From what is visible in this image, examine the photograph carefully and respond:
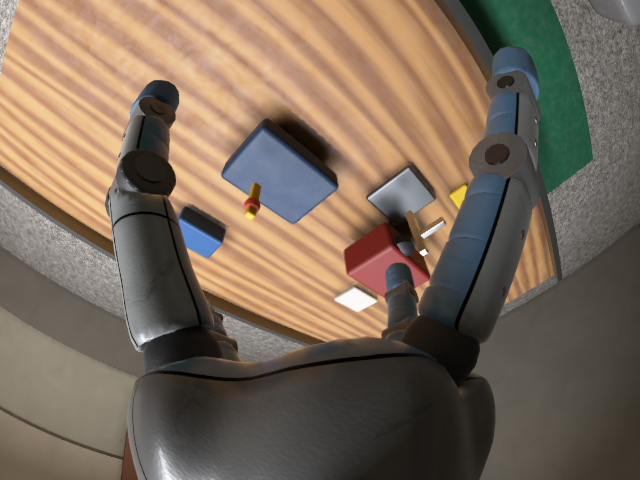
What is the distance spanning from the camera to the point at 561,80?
1073 mm

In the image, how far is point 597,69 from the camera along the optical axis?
0.966m

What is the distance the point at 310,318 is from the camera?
99.1 cm

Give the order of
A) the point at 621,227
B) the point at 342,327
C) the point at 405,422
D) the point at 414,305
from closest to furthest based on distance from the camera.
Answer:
the point at 405,422
the point at 414,305
the point at 342,327
the point at 621,227

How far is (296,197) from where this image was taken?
52.2 centimetres

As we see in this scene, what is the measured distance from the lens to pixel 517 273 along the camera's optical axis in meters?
0.882

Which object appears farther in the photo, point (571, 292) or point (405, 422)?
point (571, 292)

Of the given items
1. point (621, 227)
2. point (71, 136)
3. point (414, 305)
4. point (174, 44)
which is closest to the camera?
point (414, 305)

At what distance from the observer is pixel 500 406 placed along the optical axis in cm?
249.9

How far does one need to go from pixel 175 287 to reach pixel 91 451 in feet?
11.160

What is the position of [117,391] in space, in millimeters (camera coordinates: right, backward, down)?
(-2190, -2265, 1638)

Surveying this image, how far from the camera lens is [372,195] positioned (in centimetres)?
59.4

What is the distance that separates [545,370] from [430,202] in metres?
3.266

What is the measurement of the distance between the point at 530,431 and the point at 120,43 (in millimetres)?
4019

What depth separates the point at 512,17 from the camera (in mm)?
882

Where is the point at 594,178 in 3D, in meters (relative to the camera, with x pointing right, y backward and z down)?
(2.283, -1.576, -0.511)

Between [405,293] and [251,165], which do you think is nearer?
[405,293]

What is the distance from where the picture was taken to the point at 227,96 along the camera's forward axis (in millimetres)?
444

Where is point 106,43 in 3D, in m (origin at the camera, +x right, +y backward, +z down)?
(-0.383, -0.328, -0.353)

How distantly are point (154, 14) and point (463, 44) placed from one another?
529 millimetres

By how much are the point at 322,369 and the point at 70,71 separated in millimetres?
677

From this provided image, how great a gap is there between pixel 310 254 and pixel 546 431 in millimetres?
3412

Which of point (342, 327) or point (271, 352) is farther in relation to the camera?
point (271, 352)
